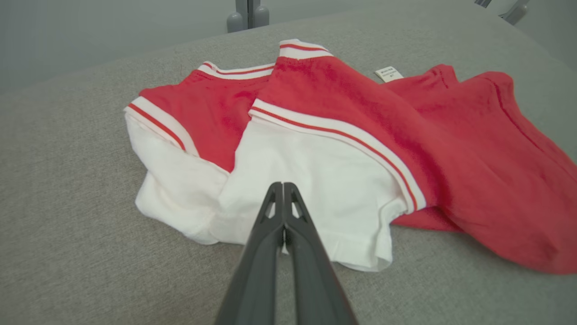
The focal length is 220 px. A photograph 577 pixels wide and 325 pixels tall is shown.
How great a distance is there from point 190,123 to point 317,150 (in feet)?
0.32

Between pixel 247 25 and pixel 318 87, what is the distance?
1.552ft

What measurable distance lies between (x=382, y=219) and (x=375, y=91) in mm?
103

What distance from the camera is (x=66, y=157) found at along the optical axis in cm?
16.9

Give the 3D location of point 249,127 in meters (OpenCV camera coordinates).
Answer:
(-0.031, -0.035, 0.175)

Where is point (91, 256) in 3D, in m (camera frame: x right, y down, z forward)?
(-0.128, 0.055, 0.138)

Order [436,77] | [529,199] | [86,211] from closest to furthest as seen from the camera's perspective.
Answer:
[86,211] < [529,199] < [436,77]

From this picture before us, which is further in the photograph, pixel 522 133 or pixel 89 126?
pixel 522 133

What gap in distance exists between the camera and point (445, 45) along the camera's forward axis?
1.015ft

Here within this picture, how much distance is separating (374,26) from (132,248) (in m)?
0.39

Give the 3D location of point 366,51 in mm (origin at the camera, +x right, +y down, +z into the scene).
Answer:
(98, -151, 274)

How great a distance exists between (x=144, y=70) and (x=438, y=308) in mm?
341

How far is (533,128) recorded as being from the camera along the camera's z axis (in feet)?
0.70

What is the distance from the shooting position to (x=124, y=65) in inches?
9.17

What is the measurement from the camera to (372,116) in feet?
0.58

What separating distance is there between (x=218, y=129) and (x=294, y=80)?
3.28 inches

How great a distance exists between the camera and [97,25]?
0.38 meters

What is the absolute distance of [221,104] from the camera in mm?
190

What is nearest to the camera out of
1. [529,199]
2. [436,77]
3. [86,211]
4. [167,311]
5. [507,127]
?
[167,311]

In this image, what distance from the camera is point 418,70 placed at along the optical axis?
26.6 cm

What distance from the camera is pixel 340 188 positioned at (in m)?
0.14

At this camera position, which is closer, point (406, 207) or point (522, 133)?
point (406, 207)
